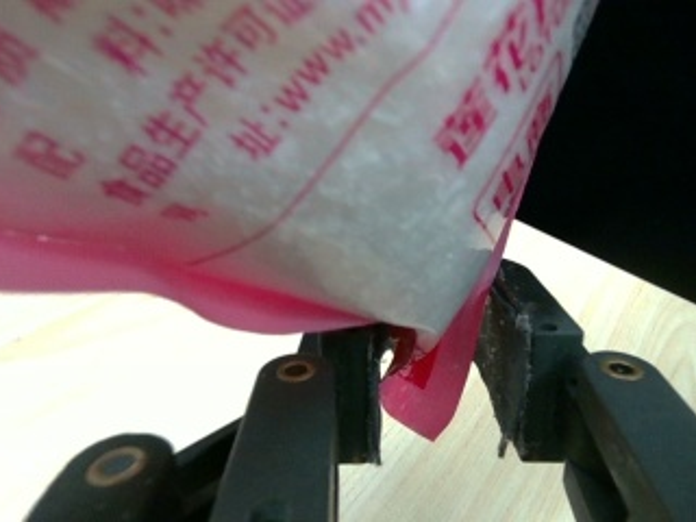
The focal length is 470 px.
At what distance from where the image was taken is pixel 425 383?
0.307ft

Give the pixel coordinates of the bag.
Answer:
(259, 164)

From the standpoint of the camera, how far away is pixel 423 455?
0.147m

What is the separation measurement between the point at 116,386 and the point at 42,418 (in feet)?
0.065

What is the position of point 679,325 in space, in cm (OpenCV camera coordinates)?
(17.3, 3.4, 23.0)

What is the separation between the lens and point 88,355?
16.2 centimetres

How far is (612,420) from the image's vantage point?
0.057 m

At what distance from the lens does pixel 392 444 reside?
149 mm

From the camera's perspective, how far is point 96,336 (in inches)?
6.69

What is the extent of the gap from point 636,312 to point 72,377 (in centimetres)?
25.0

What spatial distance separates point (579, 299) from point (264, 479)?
8.86 inches

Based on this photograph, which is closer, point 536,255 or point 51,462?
point 51,462

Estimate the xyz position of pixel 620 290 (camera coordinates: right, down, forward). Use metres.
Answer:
(0.153, 0.016, 0.250)

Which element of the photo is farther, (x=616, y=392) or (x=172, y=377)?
(x=172, y=377)

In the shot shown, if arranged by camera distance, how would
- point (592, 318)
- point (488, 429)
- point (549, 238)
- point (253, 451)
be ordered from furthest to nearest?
point (549, 238)
point (592, 318)
point (488, 429)
point (253, 451)

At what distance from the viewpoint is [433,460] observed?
14.6 centimetres

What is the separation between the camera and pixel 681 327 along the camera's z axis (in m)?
0.227

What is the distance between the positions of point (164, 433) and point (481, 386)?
10.9 cm
